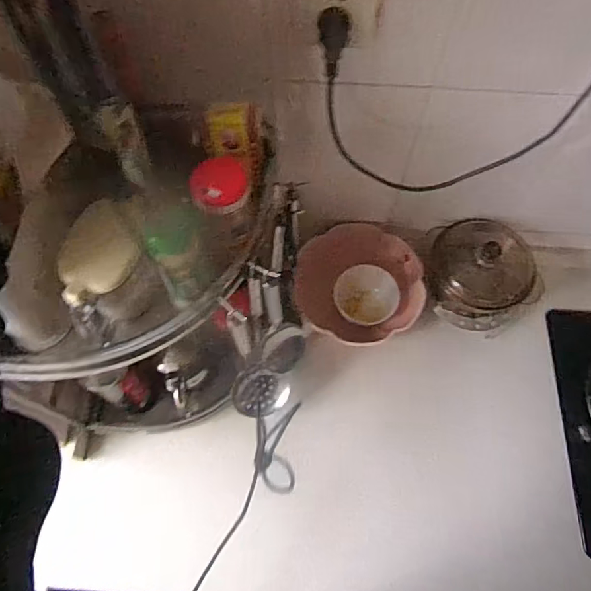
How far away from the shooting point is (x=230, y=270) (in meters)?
0.500

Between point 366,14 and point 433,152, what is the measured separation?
0.241 metres

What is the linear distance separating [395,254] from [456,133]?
261 millimetres

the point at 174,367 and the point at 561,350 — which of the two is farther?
the point at 561,350

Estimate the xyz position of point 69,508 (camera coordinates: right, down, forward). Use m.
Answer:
(-0.334, 0.314, 0.724)

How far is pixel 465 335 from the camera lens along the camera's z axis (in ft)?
2.888

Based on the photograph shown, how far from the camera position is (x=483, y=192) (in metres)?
1.297

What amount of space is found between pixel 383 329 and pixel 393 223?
7.55 inches

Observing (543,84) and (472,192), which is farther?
(472,192)

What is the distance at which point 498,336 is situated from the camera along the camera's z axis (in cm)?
87.9

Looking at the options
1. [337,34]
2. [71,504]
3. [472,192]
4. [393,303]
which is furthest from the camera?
[472,192]

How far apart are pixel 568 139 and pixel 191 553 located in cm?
120.1

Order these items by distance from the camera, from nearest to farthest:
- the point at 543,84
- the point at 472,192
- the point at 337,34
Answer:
the point at 337,34 → the point at 543,84 → the point at 472,192

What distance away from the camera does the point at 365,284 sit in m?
0.883

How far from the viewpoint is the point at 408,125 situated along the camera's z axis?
0.687 m

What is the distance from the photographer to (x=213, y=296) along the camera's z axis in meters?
0.495

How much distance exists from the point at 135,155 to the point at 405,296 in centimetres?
55.0

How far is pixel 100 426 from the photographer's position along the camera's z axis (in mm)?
804

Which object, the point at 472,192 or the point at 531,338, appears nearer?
the point at 531,338

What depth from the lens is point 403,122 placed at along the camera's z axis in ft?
2.259

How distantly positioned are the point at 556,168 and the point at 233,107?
3.396ft

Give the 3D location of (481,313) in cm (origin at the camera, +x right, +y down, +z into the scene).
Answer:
(31.4, 3.1, 82.7)

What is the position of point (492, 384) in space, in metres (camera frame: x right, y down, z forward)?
(0.342, 0.155, 0.853)
